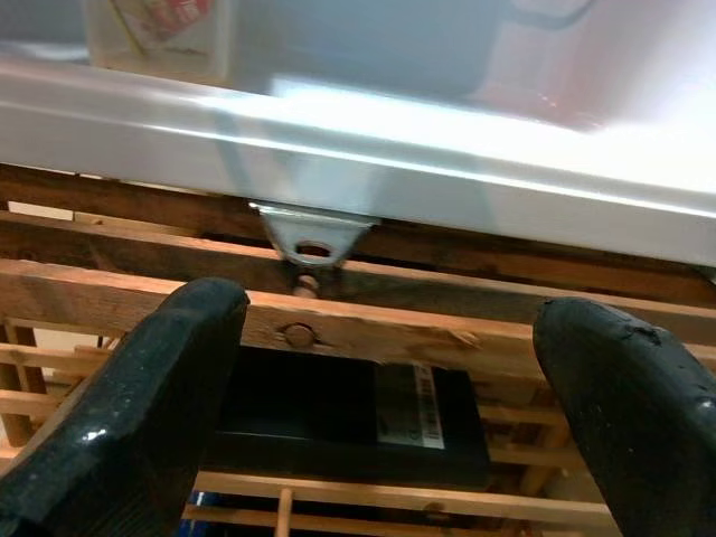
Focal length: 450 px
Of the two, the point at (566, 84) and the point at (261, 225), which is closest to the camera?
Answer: point at (261, 225)
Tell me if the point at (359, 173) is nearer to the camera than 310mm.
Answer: yes
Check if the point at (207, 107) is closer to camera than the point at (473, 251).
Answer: yes
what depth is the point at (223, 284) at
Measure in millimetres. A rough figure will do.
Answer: 91
